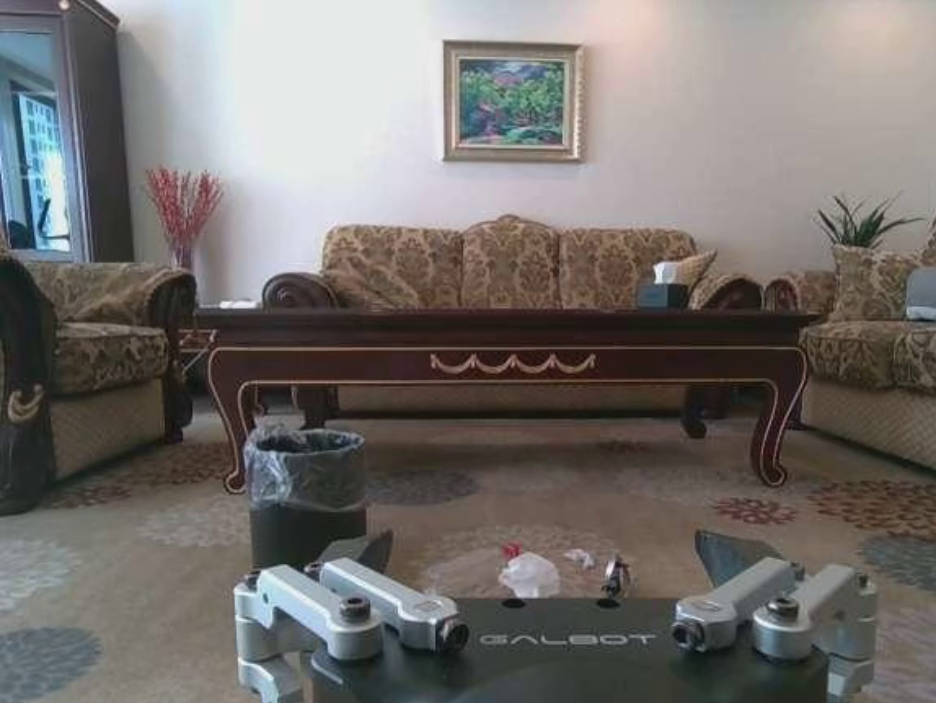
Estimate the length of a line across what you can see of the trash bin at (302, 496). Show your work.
Actual size ≈ 20.2 cm
Opposite edges: (248, 498), (363, 495)
Size in the image = √((363 − 248)² + (498 − 495)²) = 115 px
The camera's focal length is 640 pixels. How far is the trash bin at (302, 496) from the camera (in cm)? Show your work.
Depth = focal length × actual size ÷ size in the image = 640 × 20.2 ÷ 115 = 112.4 cm
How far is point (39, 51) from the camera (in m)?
3.126
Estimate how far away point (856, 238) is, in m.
3.539
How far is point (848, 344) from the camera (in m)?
2.184
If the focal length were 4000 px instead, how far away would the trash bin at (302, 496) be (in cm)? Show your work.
Depth = focal length × actual size ÷ size in the image = 4000 × 20.2 ÷ 115 = 702.6 cm
